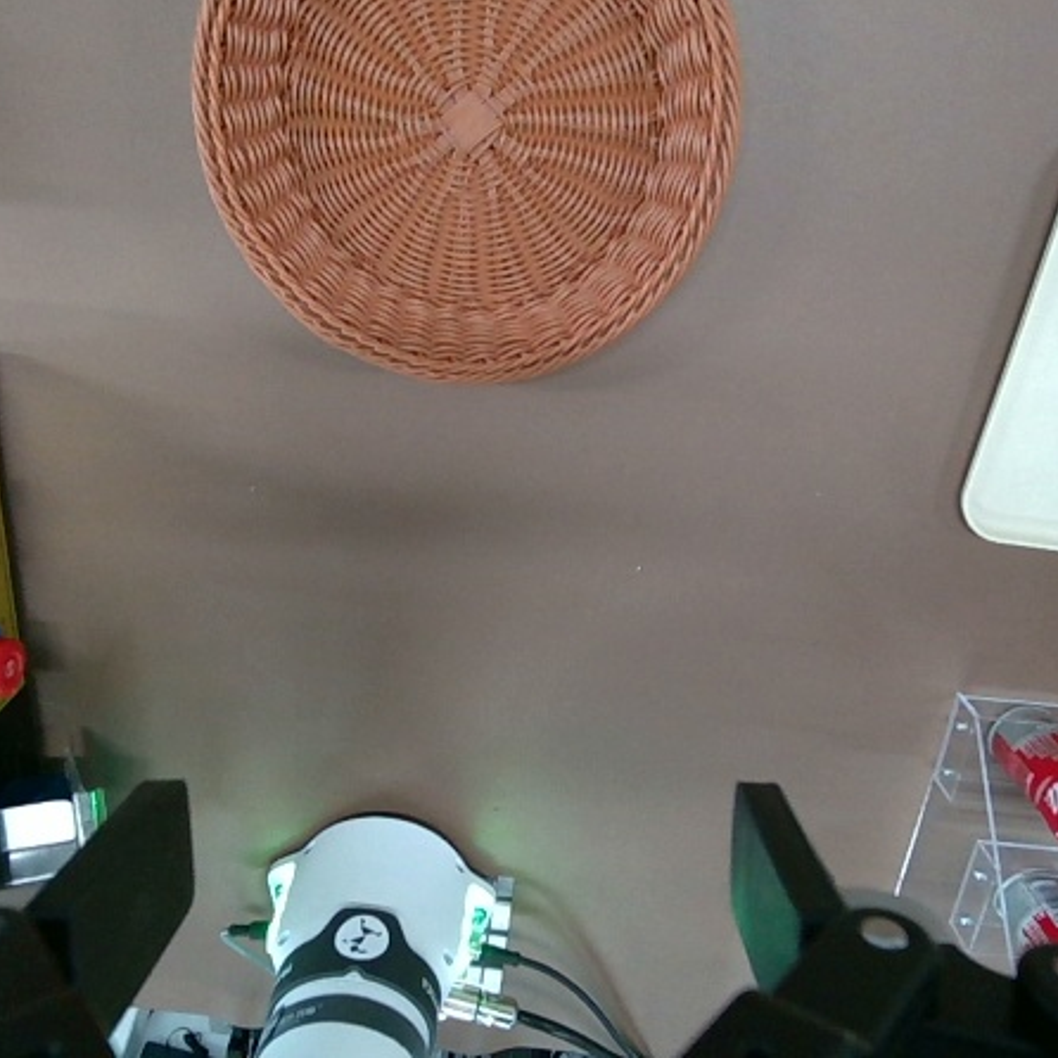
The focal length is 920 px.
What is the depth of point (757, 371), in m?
0.60
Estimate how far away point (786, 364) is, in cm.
59.4
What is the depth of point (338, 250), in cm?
56.0
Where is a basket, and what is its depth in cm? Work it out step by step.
Pixel: (466, 122)
Opposite edges: (200, 150), (734, 150)
Size in the image = 734 - 200 = 534 px
Physical size ≈ 29.1 cm
Distance = focal length * physical size / size in the image = 920 * 29.1 / 534 = 50.1 cm
